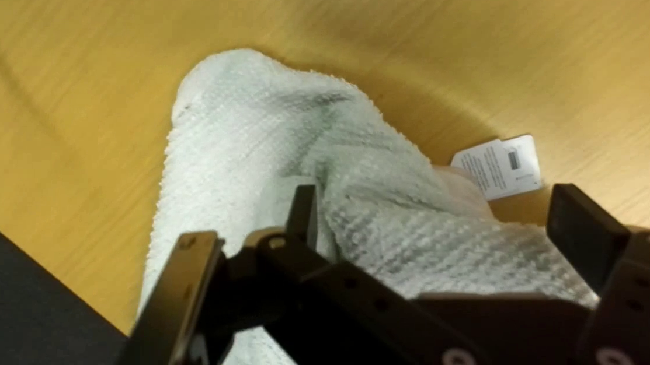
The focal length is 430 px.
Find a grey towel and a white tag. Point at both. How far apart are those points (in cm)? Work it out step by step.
Grey towel: at (237, 148), depth ≈ 24.0 cm
White tag: at (502, 167), depth ≈ 24.0 cm
Offset across the image ≈ 14.9 cm
Depth offset = 24.0 - 24.0 = 0.0 cm
Straight-line distance = √(offset across the image² + depth offset²) = √(14.9² + 0.0²) = 14.9 cm
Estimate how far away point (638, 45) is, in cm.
21.6
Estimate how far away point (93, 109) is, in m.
0.253
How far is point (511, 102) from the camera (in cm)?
23.0
